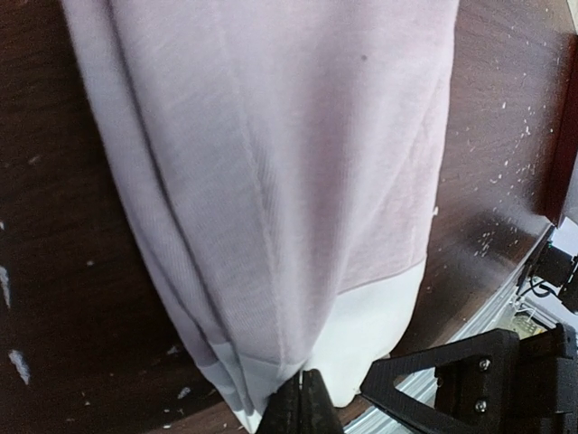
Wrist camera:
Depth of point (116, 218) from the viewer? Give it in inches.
1.9 inches
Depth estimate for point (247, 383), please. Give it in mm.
75 millimeters
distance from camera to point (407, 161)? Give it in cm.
8.3 centimeters
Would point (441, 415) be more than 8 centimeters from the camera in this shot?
yes
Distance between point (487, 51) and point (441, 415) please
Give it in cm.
16.2 centimeters
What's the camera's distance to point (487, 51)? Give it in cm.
9.5 centimeters
